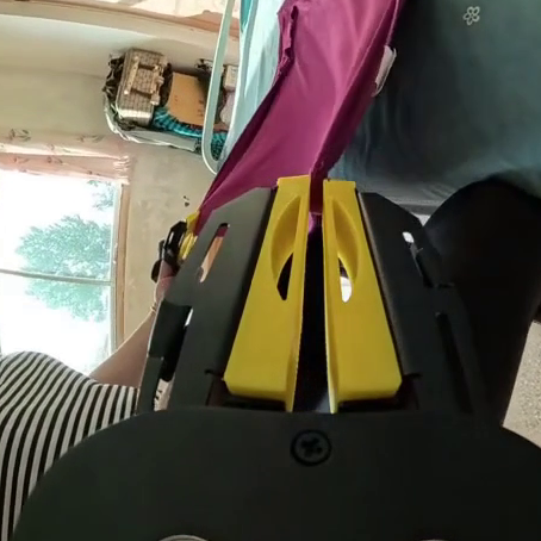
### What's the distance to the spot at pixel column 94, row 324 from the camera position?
The depth is 144.0 inches.

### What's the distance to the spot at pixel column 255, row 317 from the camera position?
The depth is 3.1 inches.

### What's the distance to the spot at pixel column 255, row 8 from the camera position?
The depth is 40.6 inches.

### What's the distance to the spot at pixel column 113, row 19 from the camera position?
The depth is 71.6 inches.

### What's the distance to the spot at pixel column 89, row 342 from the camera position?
The depth is 145.1 inches.

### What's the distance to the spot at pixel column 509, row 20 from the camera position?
The depth is 8.4 inches.

